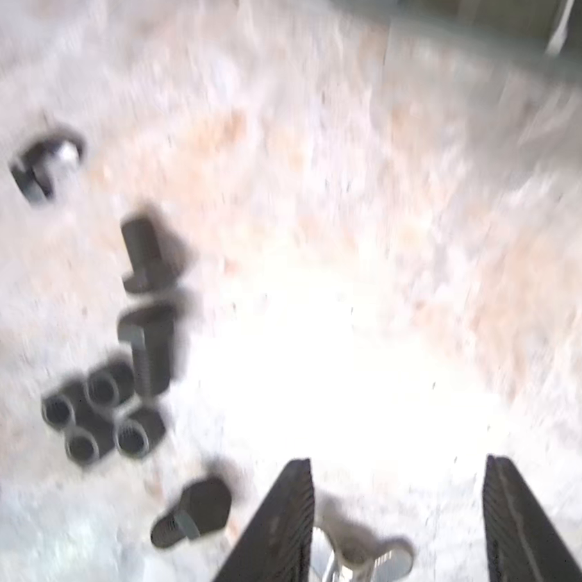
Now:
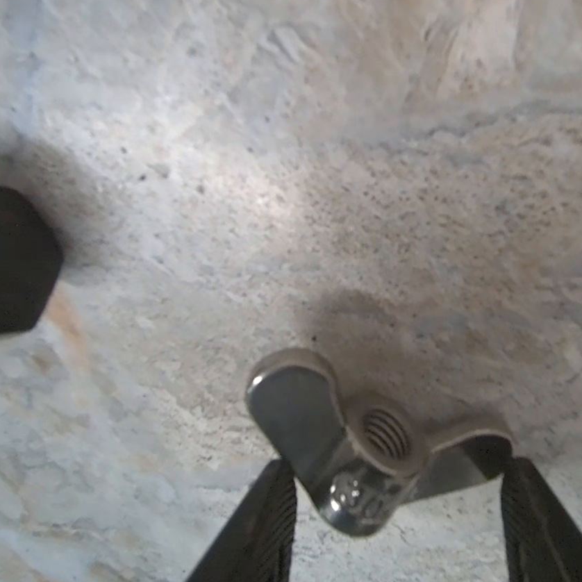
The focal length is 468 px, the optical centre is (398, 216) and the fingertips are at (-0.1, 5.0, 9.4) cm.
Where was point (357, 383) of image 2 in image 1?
[343, 537]
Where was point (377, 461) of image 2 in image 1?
[347, 569]
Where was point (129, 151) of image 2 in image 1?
[252, 455]
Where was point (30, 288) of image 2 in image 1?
[223, 513]
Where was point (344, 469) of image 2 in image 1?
[335, 575]
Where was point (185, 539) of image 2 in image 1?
out of view
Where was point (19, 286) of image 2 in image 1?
[220, 512]
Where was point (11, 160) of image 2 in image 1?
[214, 465]
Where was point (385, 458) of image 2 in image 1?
[351, 568]
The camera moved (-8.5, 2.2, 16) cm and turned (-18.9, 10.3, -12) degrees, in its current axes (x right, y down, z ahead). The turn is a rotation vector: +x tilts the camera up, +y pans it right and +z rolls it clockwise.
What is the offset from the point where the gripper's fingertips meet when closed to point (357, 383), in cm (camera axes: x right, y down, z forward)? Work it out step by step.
Match in image 1: (343, 537)
Lens distortion: small
Without the rotation = (343, 537) rotated by (18.9, -10.3, 12) degrees = (224, 332)
Shift in x = 224 − 357 = -133 px
Pixels from centre = 224 − 398 = -174 px
Depth = (focal length × move right − pixels from centre × move ahead) ÷ shift = (468 × (-8.5) − (-174) × 16) ÷ (-133) = (-3978 − (-2784)) ÷ (-133) = -1194 ÷ (-133) = 9.0 cm
Right of the camera ≈ -0.8 cm
Down from the camera ≈ 3.0 cm
From the fingertips = (right, down, depth) − fingertips = (-0.8, 3.0, 9.0) − (-0.1, 5.0, 9.4) = (-0.7, -2.0, -0.4) cm
Between the fingers? no
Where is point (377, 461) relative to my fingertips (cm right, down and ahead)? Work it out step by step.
Match in image 1: (347, 569)
Lens distortion: small
Without the rotation = (347, 569) rotated by (18.9, -10.3, 12) degrees = (225, 356)
Shift in x = 225 − 377 = -152 px
Pixels from centre = 225 − 398 = -173 px
Depth = (focal length × move right − pixels from centre × move ahead) ÷ shift = (468 × (-8.5) − (-173) × 16) ÷ (-152) = (-3978 − (-2768)) ÷ (-152) = -1210 ÷ (-152) = 8.0 cm
Right of the camera ≈ -0.4 cm
Down from the camera ≈ 3.9 cm
From the fingertips = (right, down, depth) − fingertips = (-0.4, 3.9, 8.0) − (-0.1, 5.0, 9.4) = (-0.3, -1.1, -1.4) cm
Between the fingers? maybe
